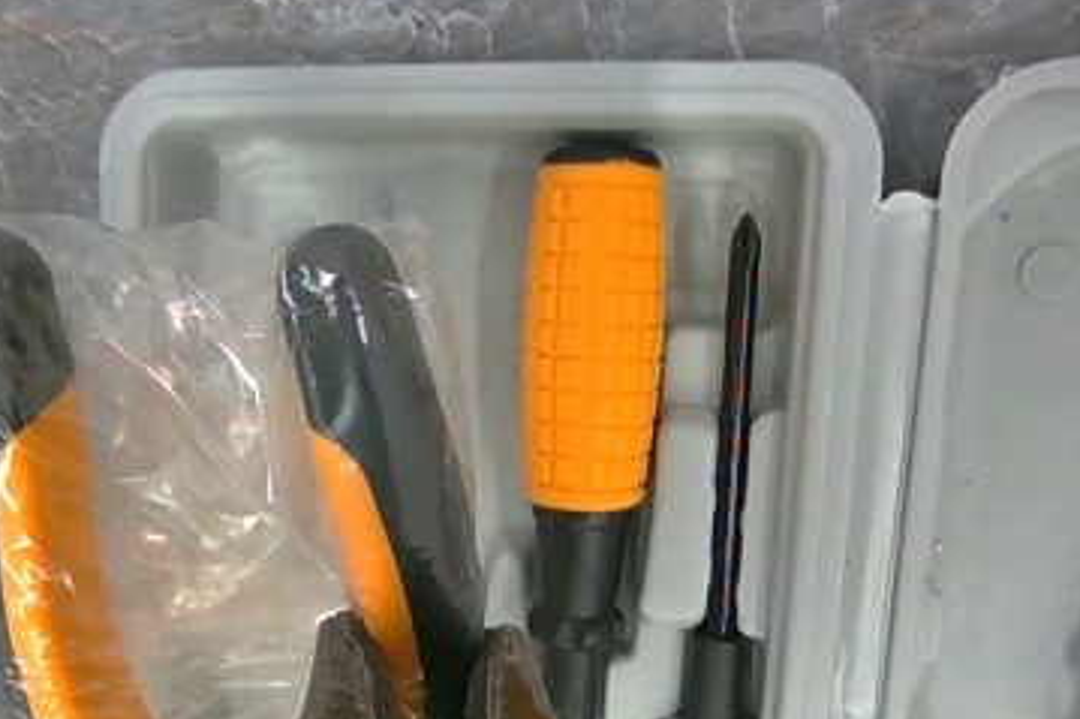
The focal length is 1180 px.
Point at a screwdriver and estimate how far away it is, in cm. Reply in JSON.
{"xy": [597, 254], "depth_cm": 17.6}
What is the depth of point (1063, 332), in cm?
18.0
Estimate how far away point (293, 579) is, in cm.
14.0
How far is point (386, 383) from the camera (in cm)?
13.0
